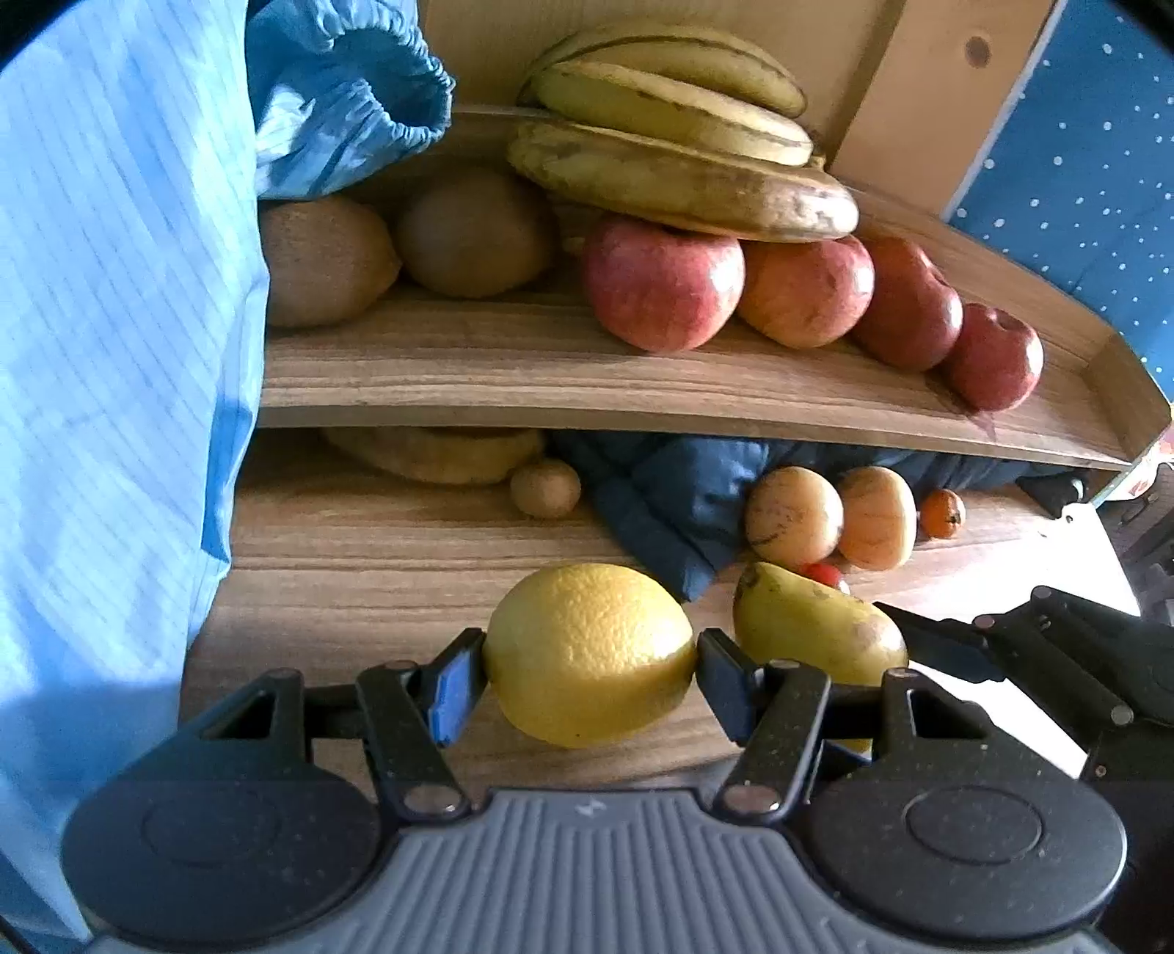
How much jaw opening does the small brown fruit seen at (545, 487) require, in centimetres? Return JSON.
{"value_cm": 3}
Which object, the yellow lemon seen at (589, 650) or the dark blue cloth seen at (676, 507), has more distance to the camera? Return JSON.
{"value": "dark blue cloth"}
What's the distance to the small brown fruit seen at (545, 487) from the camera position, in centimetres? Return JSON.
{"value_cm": 23}
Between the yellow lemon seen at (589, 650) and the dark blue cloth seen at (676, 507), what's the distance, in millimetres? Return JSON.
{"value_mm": 117}
